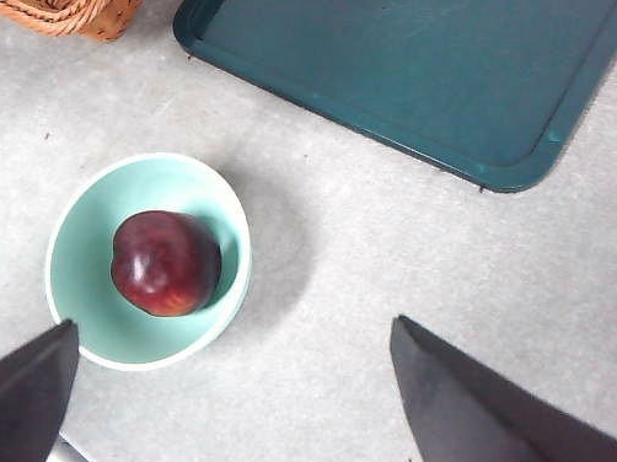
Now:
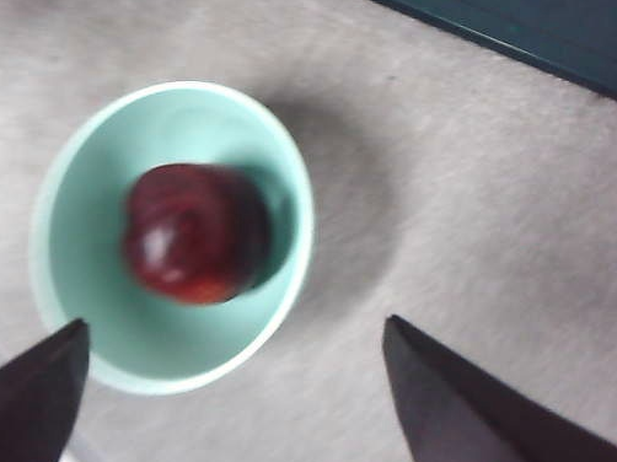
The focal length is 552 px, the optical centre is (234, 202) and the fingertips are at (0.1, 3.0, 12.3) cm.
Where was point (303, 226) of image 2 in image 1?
[245, 258]
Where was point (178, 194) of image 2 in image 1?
[154, 231]
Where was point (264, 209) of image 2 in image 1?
[217, 246]
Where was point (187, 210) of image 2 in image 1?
[160, 243]
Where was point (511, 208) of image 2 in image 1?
[387, 245]
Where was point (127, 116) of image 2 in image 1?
[114, 177]
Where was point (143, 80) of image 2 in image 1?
[122, 153]
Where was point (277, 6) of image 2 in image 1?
[224, 103]
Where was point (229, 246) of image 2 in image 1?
[191, 270]
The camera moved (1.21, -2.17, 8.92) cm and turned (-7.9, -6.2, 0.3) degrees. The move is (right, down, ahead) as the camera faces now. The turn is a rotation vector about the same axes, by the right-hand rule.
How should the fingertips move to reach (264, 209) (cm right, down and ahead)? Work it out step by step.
Match in image 1: (217, 246)
Lens distortion: small
With the camera's turn undone = (217, 246) rotated by (7.9, 6.2, -0.3) degrees = (277, 170)
Parallax in y = 170 - 209 = -39 px
Pixels from centre = 170 - 202 = -32 px
Depth = (focal length × move down - pixels from centre × move ahead) / parallax = (552 × (-2.17) - (-32) × 8.92) / (-39) = (-1197.84 - (-285.44)) / (-39) = -912.4 / (-39) = 23.4 cm
Right of the camera = (x - centre x) × depth / focal length = (264 - 234) × 23.4 / 552 = 1.3 cm
Down from the camera = (y - centre y) × depth / focal length = (209 - 202) × 23.4 / 552 = 0.3 cm
Offset = (right, down, depth) - fingertips = (1.3, 0.3, 23.4) - (0.1, 3.0, 12.3) = (1.2, -2.7, 11.1) cm
Between the fingers? no
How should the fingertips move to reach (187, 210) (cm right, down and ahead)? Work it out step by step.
Match in image 1: (160, 243)
Lens distortion: small
With the camera's turn undone = (160, 243) rotated by (7.9, 6.2, -0.3) degrees = (220, 167)
Parallax in y = 167 - 210 = -43 px
Pixels from centre = 167 - 202 = -35 px
Depth = (focal length × move down - pixels from centre × move ahead) / parallax = (552 × (-2.17) - (-35) × 8.92) / (-43) = (-1197.84 - (-312.2)) / (-43) = -885.64 / (-43) = 20.6 cm
Right of the camera = (x - centre x) × depth / focal length = (187 - 234) × 20.6 / 552 = -1.8 cm
Down from the camera = (y - centre y) × depth / focal length = (210 - 202) × 20.6 / 552 = 0.3 cm
Offset = (right, down, depth) - fingertips = (-1.8, 0.3, 20.6) - (0.1, 3.0, 12.3) = (-1.9, -2.7, 8.3) cm
Between the fingers? no
